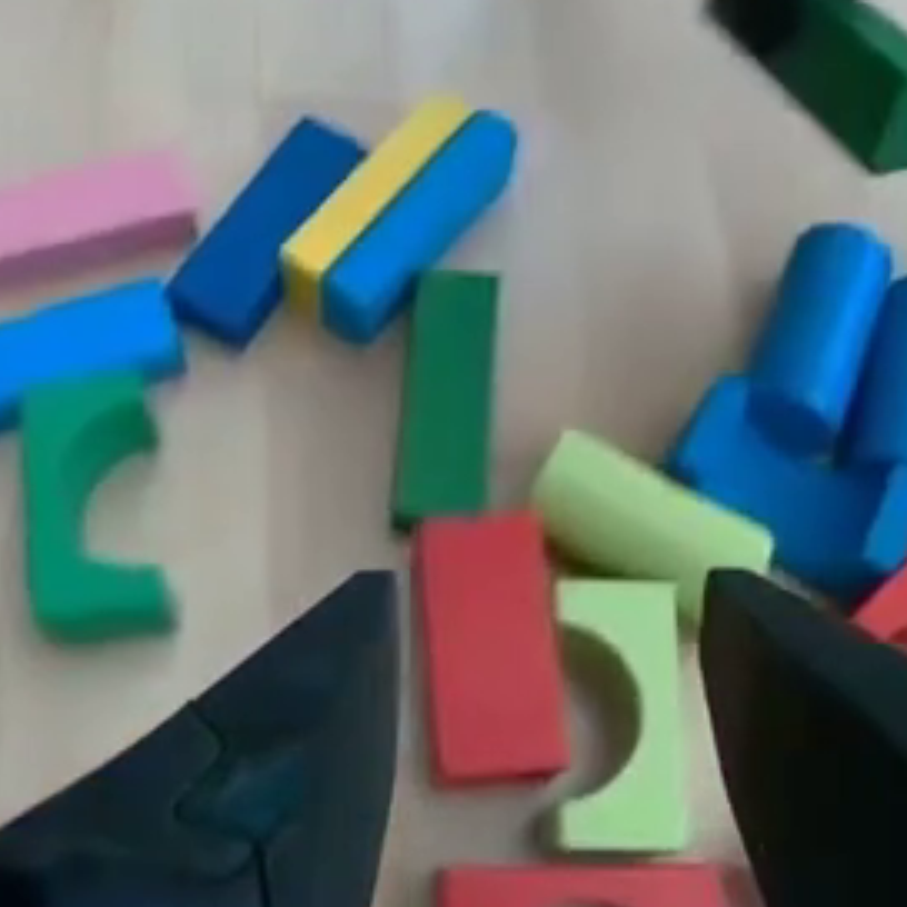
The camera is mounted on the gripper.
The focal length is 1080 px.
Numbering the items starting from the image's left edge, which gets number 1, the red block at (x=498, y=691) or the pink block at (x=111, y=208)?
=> the pink block
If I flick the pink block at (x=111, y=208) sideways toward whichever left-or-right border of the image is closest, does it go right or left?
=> left
